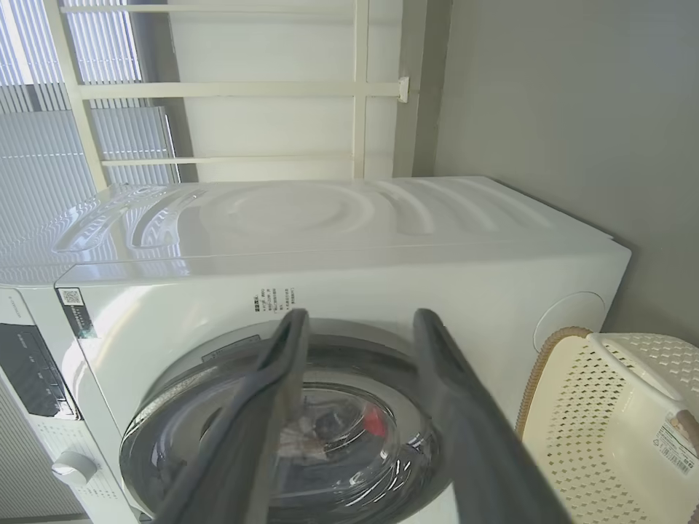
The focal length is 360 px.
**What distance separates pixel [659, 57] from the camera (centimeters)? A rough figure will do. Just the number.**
40

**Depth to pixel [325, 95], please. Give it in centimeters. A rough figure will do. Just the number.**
102

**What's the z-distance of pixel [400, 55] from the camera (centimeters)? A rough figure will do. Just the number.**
107

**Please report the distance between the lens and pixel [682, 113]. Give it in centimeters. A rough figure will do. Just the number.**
38

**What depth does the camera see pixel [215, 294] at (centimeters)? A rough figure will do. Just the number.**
38

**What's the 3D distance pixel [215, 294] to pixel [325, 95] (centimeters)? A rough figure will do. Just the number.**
83

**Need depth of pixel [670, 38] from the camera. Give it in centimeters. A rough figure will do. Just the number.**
39

